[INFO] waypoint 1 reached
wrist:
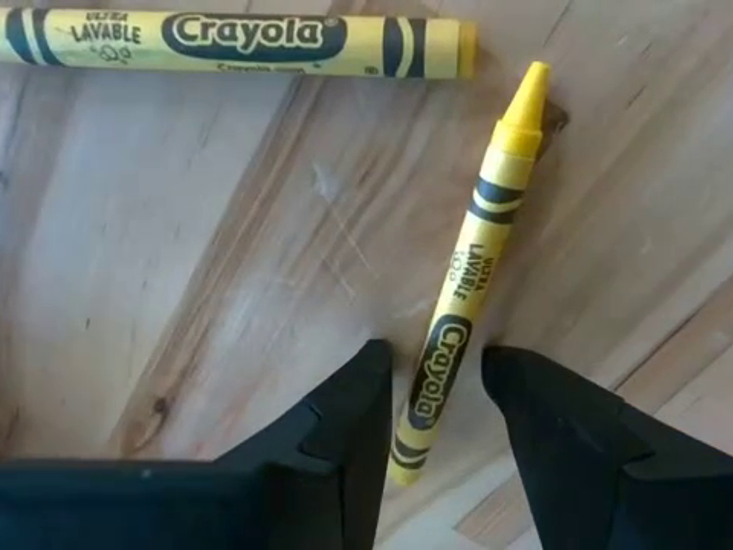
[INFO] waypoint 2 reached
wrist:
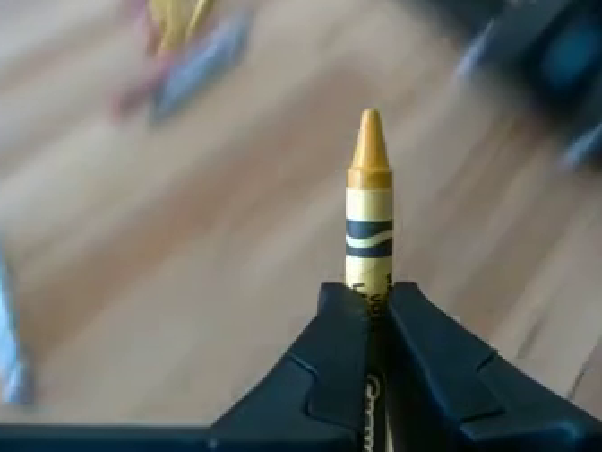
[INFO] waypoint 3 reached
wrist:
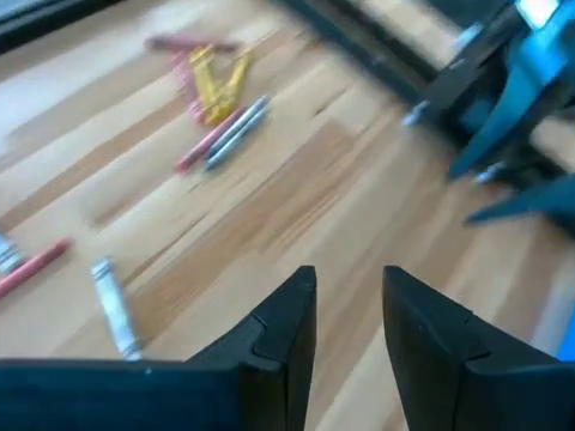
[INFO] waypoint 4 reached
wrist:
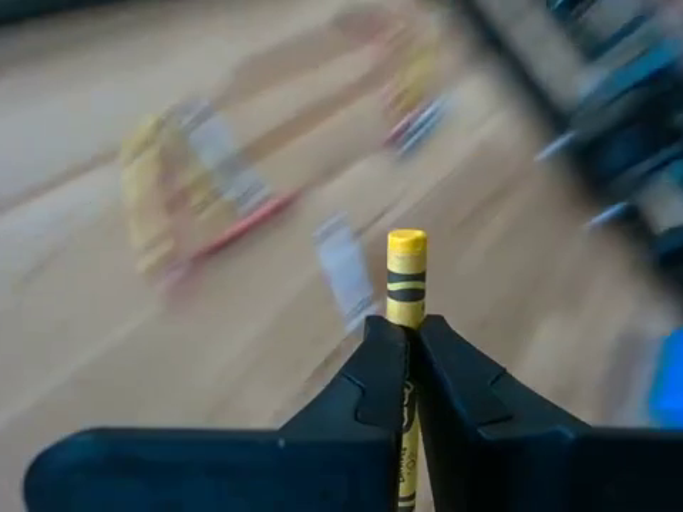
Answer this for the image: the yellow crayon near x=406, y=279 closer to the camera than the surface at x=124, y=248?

yes

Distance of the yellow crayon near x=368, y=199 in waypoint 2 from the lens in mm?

approximately 101 millimeters

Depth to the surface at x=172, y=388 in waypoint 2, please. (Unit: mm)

approximately 290 millimeters

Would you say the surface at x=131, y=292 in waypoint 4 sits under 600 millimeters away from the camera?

yes

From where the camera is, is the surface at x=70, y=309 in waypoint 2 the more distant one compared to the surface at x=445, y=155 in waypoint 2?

no

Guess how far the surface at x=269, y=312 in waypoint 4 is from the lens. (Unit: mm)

approximately 300 millimeters

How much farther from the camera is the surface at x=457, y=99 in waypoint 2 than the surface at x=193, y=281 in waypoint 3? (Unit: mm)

111 millimeters

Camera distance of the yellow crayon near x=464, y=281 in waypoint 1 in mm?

approximately 87 millimeters

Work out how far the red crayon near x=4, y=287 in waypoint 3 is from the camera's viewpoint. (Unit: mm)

approximately 278 millimeters

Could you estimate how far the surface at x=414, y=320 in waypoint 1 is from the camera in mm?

approximately 99 millimeters

